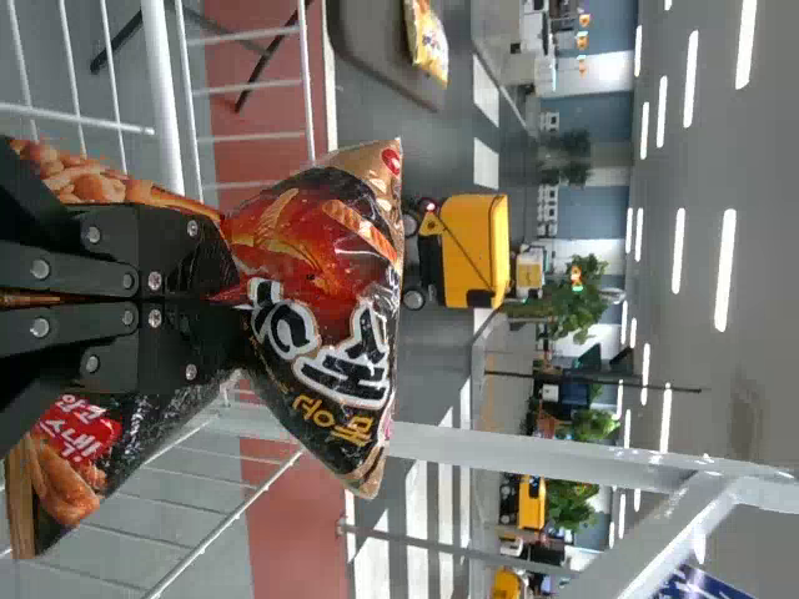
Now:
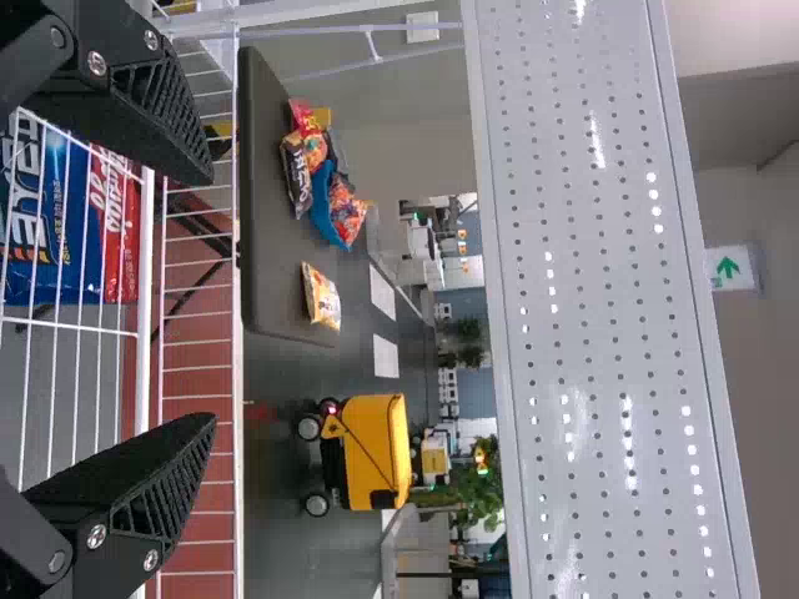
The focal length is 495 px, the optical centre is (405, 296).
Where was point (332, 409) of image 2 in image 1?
[431, 207]
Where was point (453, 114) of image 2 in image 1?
out of view
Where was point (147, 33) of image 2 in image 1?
moved
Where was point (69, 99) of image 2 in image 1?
moved
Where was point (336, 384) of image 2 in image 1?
[434, 187]
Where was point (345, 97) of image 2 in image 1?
out of view
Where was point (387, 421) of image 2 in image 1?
[488, 221]
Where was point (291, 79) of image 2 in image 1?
out of view
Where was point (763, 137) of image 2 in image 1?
out of view
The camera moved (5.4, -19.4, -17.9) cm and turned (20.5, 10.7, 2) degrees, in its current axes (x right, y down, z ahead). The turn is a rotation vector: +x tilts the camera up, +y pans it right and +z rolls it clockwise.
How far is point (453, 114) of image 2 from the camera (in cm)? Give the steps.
Match in image 1: out of view, so can't triangulate
Estimated depth ≈ 180.2 cm
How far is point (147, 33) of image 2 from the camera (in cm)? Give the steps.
Match in image 1: it moved, so can't triangulate
Estimated depth ≈ 12.2 cm
